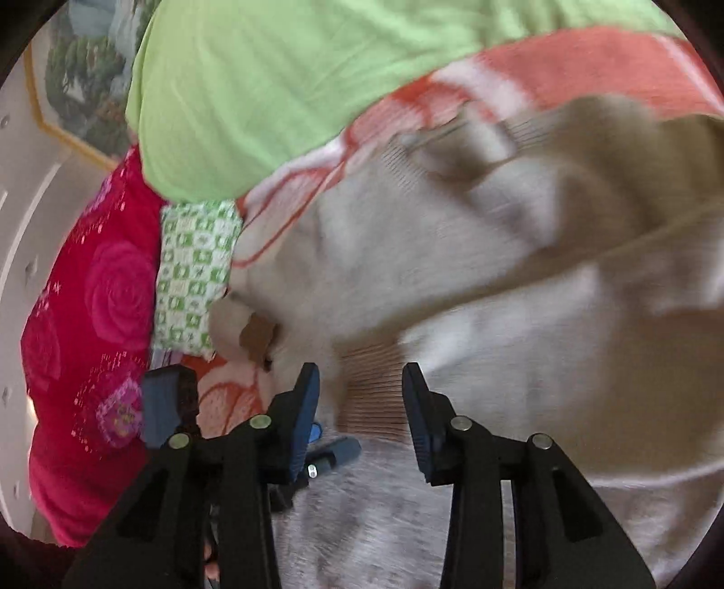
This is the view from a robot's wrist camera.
[INFO] farthest of pixel (292, 229) and pixel (227, 306): Pixel (227, 306).
[INFO] pixel (242, 332) z distance from camera: 40.2 centimetres.
[INFO] measured depth of pixel (196, 148): 35.9 centimetres.
[INFO] pixel (302, 210) distance from viewpoint: 38.4 centimetres.
[INFO] pixel (136, 394) distance from lens: 44.8 centimetres.
